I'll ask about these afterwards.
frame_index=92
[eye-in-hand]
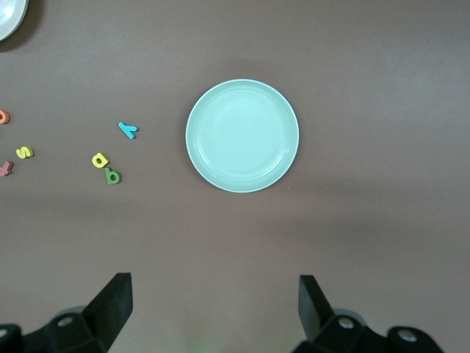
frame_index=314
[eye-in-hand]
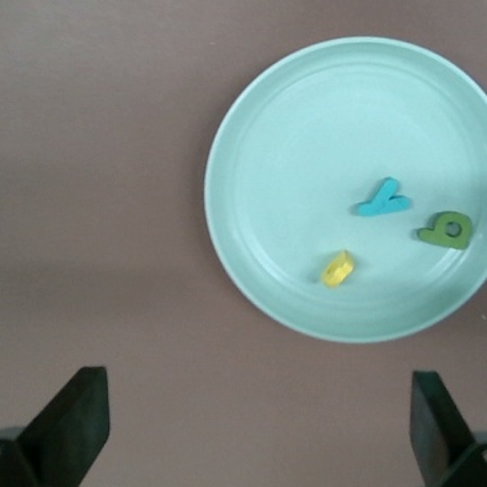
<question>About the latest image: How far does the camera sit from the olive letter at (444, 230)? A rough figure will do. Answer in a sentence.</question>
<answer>The camera sees the olive letter at (444, 230) at a depth of 35 centimeters.</answer>
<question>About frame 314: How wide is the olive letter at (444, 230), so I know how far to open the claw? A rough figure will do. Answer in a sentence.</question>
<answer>A gripper closing on the olive letter at (444, 230) needs an opening of about 3 centimeters.</answer>
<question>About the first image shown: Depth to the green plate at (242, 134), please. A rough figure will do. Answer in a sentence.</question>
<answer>The distance from the camera to the green plate at (242, 134) is 52 centimeters.</answer>
